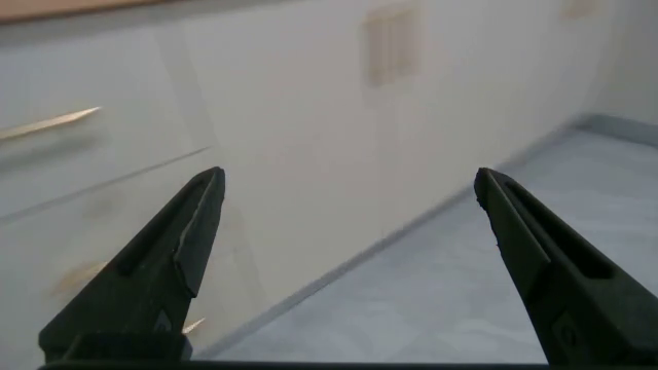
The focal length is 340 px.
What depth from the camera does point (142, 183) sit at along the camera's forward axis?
55.6 centimetres

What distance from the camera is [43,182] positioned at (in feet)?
1.536

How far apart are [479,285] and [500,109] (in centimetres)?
62.5

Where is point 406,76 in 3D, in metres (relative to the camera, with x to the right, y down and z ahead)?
(0.196, -0.262, 0.831)

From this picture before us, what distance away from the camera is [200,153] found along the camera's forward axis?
602mm

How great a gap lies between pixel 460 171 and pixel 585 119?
810 millimetres

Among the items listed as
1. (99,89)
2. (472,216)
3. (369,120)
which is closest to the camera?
(99,89)

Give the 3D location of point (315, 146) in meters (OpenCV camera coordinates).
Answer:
(-0.028, -0.081, 0.760)

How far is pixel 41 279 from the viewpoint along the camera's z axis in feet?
1.678

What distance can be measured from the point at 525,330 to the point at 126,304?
3.356 ft

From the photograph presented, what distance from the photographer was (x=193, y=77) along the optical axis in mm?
543

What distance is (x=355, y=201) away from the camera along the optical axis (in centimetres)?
93.2

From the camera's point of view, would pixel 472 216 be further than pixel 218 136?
Yes

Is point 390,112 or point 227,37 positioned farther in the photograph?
point 390,112

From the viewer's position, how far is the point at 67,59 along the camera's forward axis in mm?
431

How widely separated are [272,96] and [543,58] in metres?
1.085

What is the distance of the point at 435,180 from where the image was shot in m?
1.149
